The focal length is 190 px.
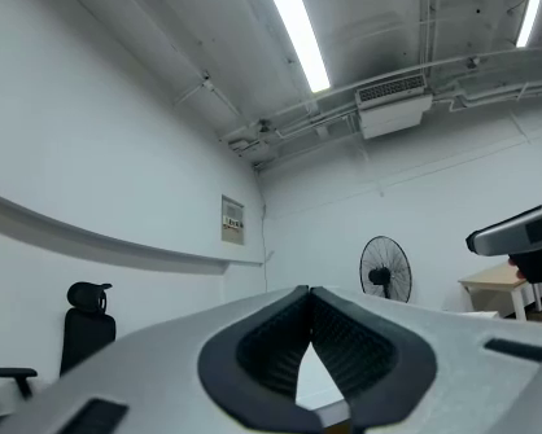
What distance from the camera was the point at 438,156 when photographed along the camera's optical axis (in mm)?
1997

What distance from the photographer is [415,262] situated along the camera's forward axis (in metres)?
1.957

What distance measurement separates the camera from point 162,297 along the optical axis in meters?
1.554

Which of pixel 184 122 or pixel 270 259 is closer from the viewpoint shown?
pixel 184 122

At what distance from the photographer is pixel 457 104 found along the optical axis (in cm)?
162.0

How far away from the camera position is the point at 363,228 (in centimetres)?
235.3

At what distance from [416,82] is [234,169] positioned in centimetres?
260.6

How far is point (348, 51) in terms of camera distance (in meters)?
1.664

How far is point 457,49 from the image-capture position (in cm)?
139.0

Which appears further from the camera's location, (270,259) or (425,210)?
(270,259)

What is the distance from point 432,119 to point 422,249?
6.599ft

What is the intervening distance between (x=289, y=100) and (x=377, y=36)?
1357 millimetres

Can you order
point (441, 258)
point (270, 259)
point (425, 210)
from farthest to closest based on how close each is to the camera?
point (270, 259) > point (425, 210) > point (441, 258)

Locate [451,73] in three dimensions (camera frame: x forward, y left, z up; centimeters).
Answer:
(153.9, -246.0, 199.6)

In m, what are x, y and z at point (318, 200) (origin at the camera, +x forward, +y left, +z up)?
(2.739, -0.676, 0.239)

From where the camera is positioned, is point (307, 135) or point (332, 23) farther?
point (307, 135)

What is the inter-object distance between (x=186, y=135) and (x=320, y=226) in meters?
2.010

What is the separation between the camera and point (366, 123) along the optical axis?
213.2 cm

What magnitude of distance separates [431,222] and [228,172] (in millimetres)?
2709

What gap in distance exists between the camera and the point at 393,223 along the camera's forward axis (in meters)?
2.181

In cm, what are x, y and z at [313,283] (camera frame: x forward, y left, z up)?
(249.6, -53.2, -88.3)

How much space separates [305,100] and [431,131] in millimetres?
1978

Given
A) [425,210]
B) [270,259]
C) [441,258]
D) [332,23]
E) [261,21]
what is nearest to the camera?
[261,21]
